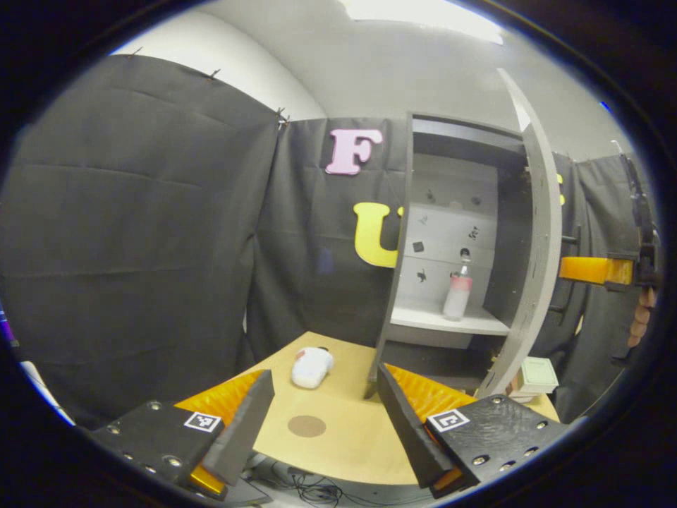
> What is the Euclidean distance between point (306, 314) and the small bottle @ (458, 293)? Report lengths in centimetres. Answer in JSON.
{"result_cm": 23.9}
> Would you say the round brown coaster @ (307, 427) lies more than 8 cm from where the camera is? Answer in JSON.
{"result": true}
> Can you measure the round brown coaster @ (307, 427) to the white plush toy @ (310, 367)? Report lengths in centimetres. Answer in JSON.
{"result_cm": 6.7}
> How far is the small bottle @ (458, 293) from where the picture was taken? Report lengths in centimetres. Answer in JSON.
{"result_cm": 17.4}
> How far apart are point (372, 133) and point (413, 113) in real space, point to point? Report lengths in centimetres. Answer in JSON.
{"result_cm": 17.9}
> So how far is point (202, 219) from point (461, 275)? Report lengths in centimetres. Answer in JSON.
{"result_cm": 32.0}
